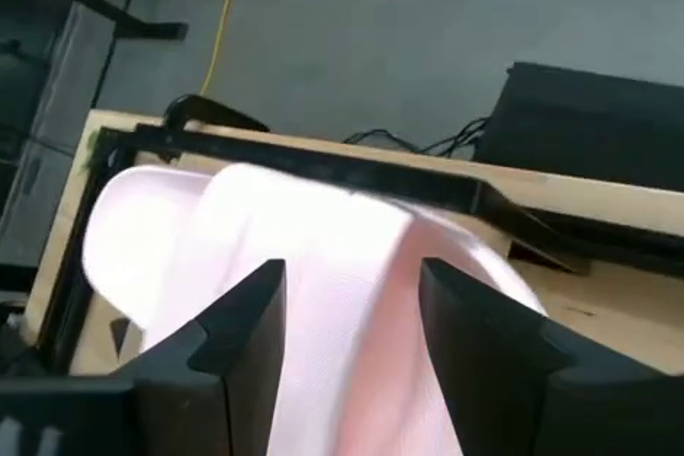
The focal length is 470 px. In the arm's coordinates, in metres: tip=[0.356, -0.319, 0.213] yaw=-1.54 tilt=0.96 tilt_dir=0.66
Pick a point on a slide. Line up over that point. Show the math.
Slide: at (334, 269)
Where the gripper would land: (581, 335)
Error right in the picture ≈ -0.023 m
Error up in the picture ≈ 0.008 m
Picture right, in the arm's axes = (cos(yaw), sin(yaw)) = (cos(-1.54), sin(-1.54)) = (0.031, -1.000)
Picture up, in the arm's axes = (-sin(yaw), cos(yaw)) = (1.000, 0.031)
Move = error right * picture right + error up * picture up = -0.023 * (0.031, -1.000) + 0.008 * (1.000, 0.031) = (0.007, 0.023) m
Goal = tip + move = (0.356, -0.319) + (0.007, 0.023) = (0.363, -0.296) m
Length of the move = sqrt(0.007^2 + 0.023^2) = 0.024 m
Already lined up (within 0.02 m)? 0.024 >= 0.02, so no
